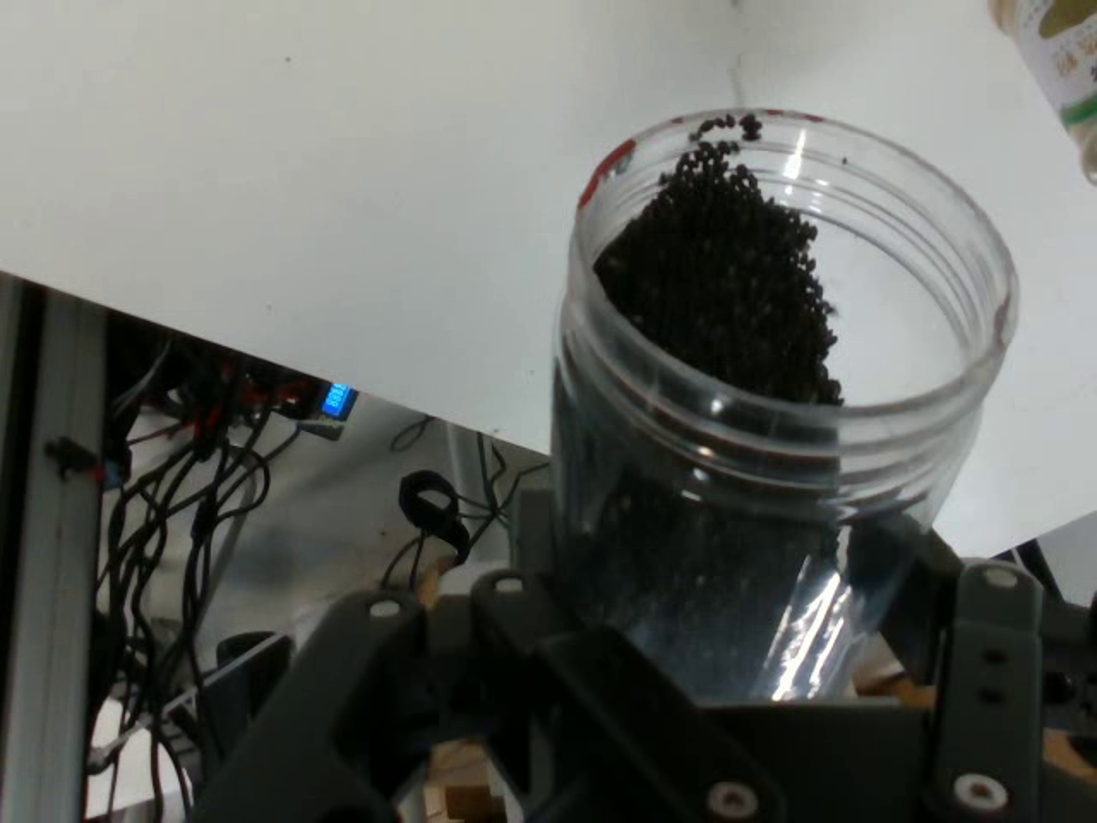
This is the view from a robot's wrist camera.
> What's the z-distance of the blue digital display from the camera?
The depth at the blue digital display is 85.5 centimetres.
